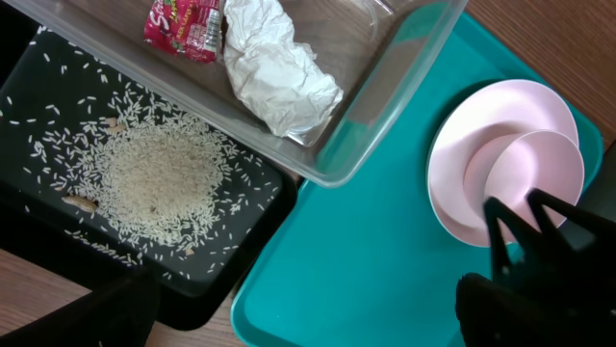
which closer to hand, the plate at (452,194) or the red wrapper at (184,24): the red wrapper
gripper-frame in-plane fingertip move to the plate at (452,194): right: 6.4 inches and down: 4.0 inches
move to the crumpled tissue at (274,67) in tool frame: left: 1.1 inches, up: 1.5 inches and forward: 7.5 inches
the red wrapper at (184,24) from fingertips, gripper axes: left: 4.1 inches, up: 2.8 inches and forward: 8.5 inches
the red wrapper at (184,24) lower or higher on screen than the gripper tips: higher
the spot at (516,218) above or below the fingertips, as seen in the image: above
